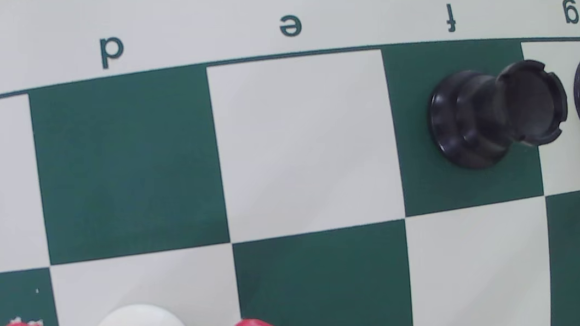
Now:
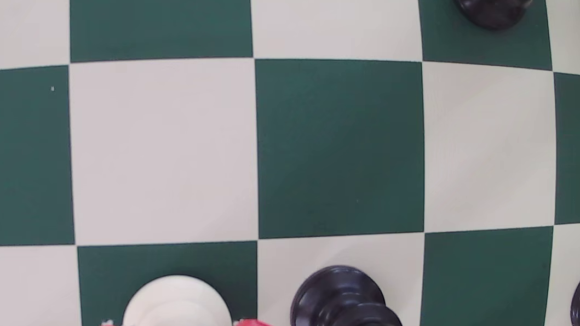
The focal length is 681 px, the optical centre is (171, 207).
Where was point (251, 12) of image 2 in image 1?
[224, 194]
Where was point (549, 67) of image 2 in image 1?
[540, 192]
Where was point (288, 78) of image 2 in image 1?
[267, 257]
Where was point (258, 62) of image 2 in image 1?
[236, 246]
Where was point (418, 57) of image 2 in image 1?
[400, 214]
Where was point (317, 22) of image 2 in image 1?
[293, 195]
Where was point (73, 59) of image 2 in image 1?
[53, 261]
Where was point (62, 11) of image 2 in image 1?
[36, 212]
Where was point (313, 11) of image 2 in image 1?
[287, 184]
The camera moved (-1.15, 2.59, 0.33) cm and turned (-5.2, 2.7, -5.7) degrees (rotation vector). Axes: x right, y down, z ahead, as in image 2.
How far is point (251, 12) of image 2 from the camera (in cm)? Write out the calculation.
Match in image 1: (224, 194)
Lens distortion: too large to triangulate
Depth by eye ≈ 13.4 cm
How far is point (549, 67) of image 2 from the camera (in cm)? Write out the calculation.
Match in image 1: (540, 192)
Lens distortion: too large to triangulate
Depth by eye ≈ 13.5 cm
